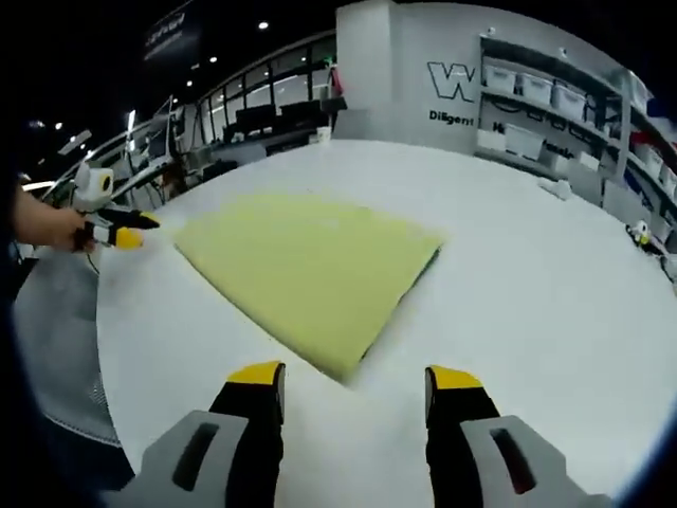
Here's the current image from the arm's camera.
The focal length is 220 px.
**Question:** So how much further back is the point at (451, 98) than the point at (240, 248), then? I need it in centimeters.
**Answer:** 150.5 cm

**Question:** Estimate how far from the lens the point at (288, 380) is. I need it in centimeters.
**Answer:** 13.9 cm

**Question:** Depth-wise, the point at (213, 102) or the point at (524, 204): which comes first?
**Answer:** the point at (524, 204)

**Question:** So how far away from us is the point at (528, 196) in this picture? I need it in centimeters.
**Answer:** 43.3 cm

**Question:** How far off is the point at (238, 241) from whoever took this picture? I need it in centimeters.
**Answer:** 28.5 cm

